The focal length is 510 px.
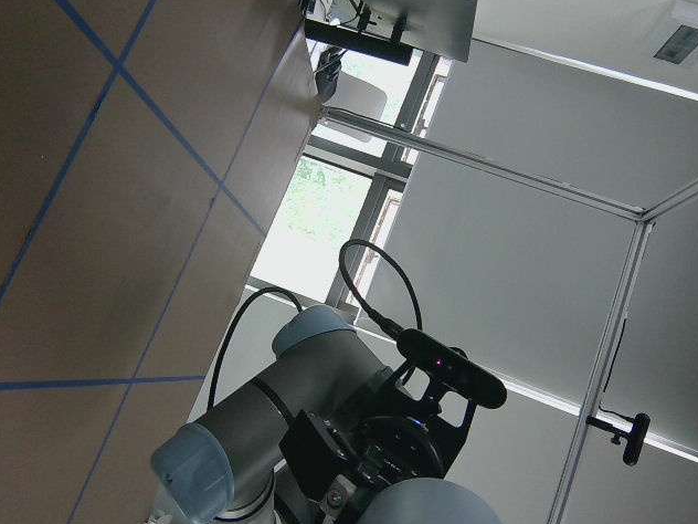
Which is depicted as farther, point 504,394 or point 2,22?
point 2,22

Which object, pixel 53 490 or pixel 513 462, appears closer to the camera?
pixel 53 490

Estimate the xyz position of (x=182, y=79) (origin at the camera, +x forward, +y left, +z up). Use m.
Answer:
(0.739, 0.239, 0.263)

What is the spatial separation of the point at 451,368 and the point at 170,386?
0.896 metres

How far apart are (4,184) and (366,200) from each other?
7.931 ft

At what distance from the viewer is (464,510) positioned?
0.219 meters

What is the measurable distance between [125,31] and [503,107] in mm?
2445

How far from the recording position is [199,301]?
43.29 inches

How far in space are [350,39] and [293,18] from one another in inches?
5.87

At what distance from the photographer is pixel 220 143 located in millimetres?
928

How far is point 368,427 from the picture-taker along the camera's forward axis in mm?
373

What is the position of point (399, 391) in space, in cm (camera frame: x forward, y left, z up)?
(41.8, -4.1, -10.6)

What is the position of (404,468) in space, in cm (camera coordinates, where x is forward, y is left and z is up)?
(35.1, -3.8, -14.1)

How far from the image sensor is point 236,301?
1345mm

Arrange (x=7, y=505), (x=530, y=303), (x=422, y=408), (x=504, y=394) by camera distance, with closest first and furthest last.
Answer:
1. (x=504, y=394)
2. (x=422, y=408)
3. (x=7, y=505)
4. (x=530, y=303)

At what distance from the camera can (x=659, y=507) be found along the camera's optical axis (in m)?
2.229

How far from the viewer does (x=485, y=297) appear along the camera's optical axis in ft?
8.099

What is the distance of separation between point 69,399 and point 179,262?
0.295 meters

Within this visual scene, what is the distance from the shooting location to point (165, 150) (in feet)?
2.498

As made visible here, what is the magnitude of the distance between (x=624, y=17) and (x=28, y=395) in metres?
2.631

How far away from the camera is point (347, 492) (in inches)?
9.38

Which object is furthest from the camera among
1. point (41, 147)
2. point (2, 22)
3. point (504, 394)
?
point (41, 147)

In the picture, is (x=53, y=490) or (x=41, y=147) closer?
(x=41, y=147)
